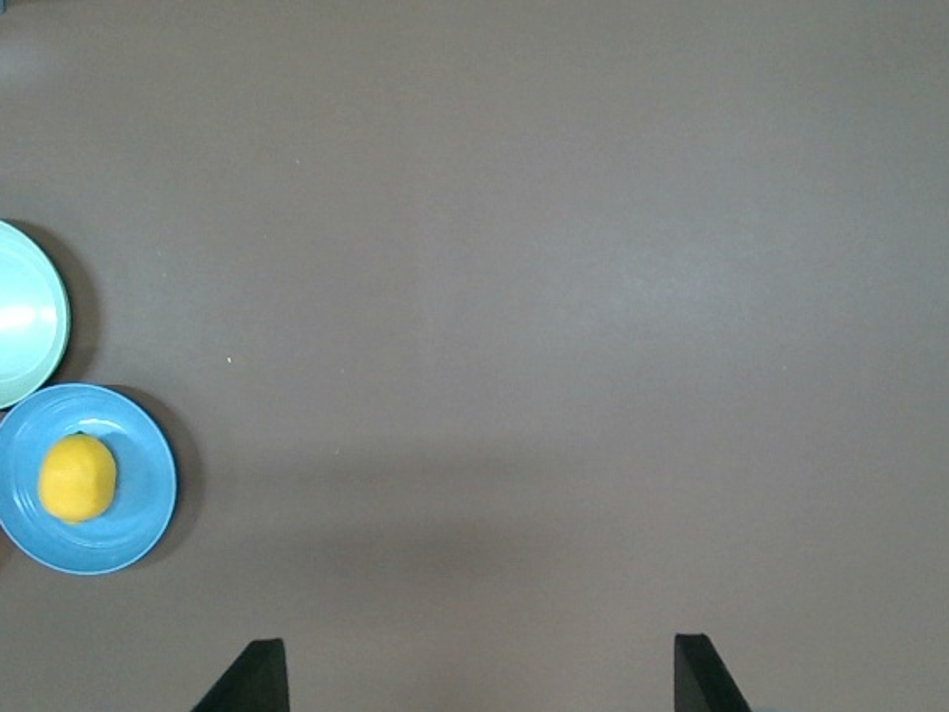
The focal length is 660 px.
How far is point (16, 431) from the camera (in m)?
0.672
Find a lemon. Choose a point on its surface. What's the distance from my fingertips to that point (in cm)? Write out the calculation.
Where the fingertips would meet: at (481, 648), depth ≈ 16.4 cm
Lemon: at (77, 475), depth ≈ 62.9 cm
Ahead = object depth - fingertip depth = 62.9 - 16.4 = 46.5 cm
Right of the fingertips ≈ -42.2 cm
Down from the fingertips ≈ 0.4 cm
Total distance = sqrt(ahead^2 + right^2 + down^2) = sqrt(46.5^2 + (-42.2)^2 + 0.4^2) = 62.8 cm
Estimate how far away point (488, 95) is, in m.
0.636
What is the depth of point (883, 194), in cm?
62.7
